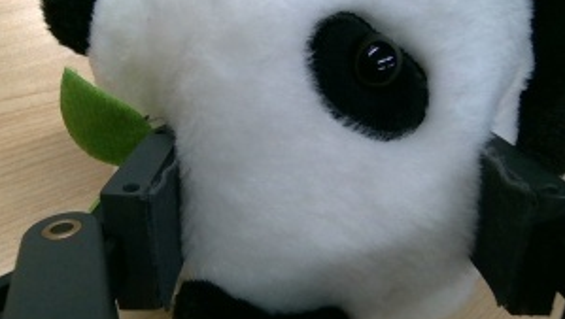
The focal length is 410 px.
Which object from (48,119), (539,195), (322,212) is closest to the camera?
(539,195)

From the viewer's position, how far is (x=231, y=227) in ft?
0.29

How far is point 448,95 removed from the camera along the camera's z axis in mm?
88

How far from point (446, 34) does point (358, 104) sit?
24mm

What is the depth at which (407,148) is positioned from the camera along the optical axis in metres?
0.09

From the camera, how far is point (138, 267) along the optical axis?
7.2 centimetres

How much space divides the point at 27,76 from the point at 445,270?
0.567 feet

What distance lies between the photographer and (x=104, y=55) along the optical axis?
11.0cm

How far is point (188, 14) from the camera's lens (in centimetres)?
9.3

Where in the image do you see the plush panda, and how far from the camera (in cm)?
[301,106], 8.5 cm

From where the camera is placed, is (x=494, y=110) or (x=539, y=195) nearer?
(x=539, y=195)

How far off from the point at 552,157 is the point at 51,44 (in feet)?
0.64

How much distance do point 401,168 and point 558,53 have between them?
0.05 m

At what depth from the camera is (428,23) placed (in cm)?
8.7

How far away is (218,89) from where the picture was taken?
0.09 meters

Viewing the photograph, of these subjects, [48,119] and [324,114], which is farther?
[48,119]

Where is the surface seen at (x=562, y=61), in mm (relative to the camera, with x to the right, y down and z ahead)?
(65, -23, 95)

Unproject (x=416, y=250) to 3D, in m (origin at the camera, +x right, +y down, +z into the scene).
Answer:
(0.030, 0.020, 0.093)
